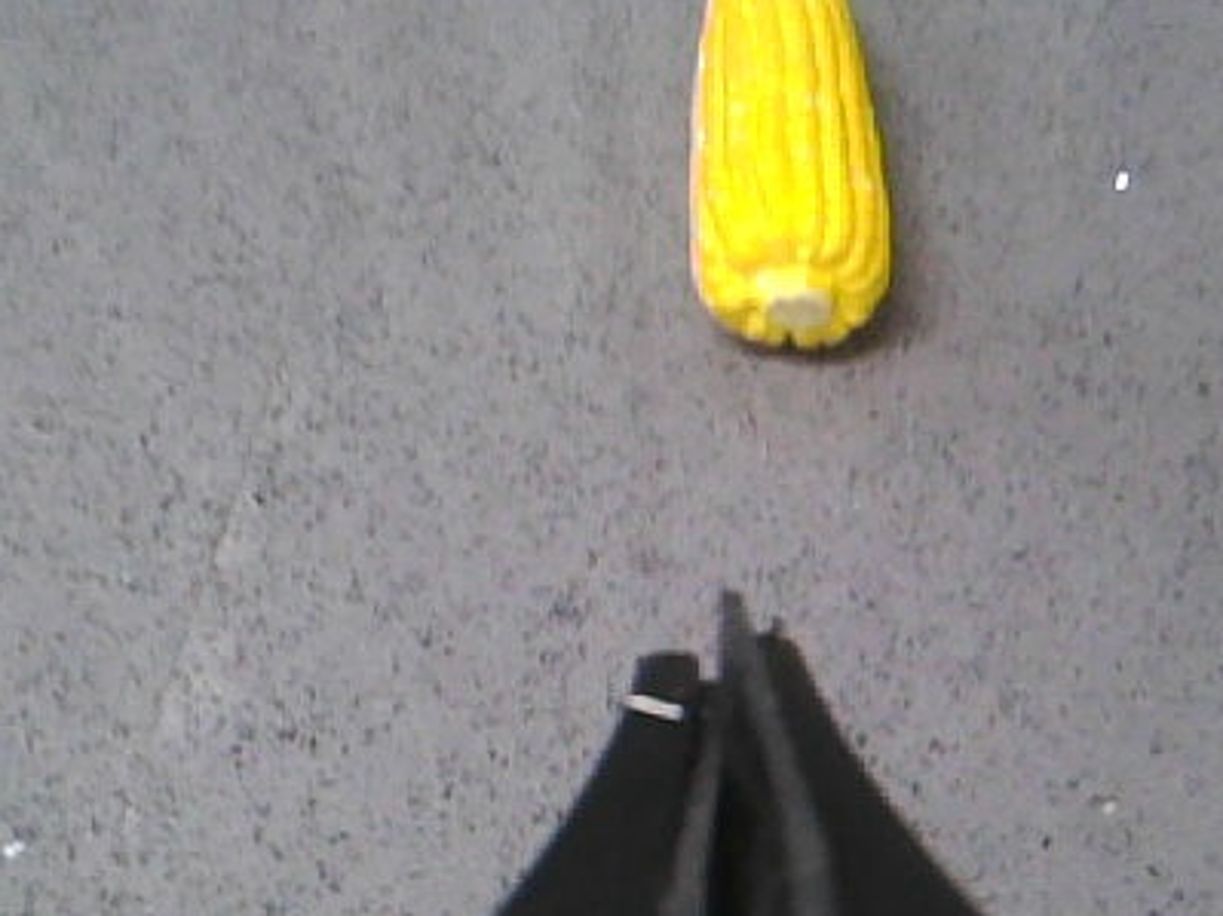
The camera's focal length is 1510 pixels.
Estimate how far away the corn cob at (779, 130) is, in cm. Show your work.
True size ≈ 5.0 cm
Edge pixels: (691, 130), (881, 130)
Size in the image = 881 − 691 = 190 px
Depth = focal length × true size / size in the image = 1510 × 5.0 / 190 = 39.7 cm
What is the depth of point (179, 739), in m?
0.32
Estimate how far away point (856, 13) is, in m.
0.50
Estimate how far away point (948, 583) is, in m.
0.34
